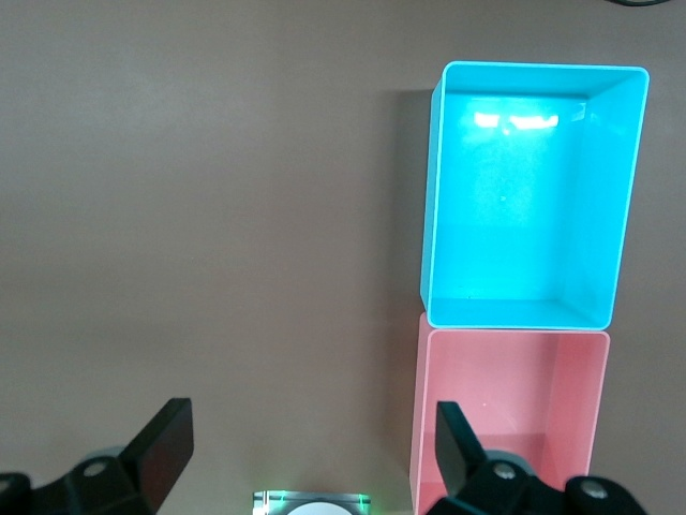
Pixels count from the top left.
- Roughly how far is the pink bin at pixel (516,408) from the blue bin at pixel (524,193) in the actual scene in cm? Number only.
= 34.0
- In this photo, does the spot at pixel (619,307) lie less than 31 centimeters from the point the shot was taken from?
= no
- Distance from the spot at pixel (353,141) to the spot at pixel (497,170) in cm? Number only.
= 21.0
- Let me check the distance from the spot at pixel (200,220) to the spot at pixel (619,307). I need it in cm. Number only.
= 64.0
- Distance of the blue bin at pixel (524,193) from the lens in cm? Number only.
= 59.5
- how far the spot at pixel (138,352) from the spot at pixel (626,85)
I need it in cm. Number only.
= 76.0
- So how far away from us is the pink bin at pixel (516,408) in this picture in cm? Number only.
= 66.0
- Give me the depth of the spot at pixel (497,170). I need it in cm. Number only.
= 58.9
